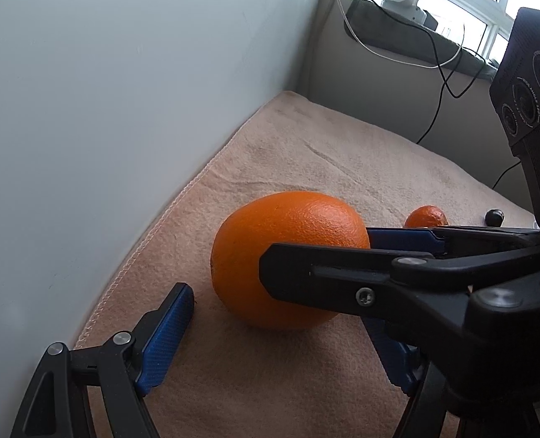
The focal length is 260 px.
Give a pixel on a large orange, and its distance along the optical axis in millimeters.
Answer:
(247,239), 94 millimeters

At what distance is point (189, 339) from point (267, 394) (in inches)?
1.73

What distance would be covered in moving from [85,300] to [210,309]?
63mm

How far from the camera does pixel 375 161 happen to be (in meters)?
0.260

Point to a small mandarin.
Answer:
(426, 217)

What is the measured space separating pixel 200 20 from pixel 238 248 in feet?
0.373

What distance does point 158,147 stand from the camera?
0.389 feet

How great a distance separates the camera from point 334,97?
45.6cm

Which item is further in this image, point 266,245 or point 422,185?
point 422,185

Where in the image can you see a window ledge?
(423, 38)

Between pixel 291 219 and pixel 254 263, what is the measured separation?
0.022m

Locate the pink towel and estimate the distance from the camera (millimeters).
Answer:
(322, 165), 228 millimeters

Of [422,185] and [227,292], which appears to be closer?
[227,292]

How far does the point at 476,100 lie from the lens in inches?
13.34

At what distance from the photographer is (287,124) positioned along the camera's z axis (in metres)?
0.269

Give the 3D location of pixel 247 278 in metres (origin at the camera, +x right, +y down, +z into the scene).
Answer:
(-0.008, 0.022, 0.092)

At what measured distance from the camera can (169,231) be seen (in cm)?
13.9

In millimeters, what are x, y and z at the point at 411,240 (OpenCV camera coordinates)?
(77, 12, 124)

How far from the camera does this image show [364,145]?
0.925 ft

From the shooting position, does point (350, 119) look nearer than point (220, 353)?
No

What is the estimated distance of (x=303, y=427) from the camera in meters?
0.086
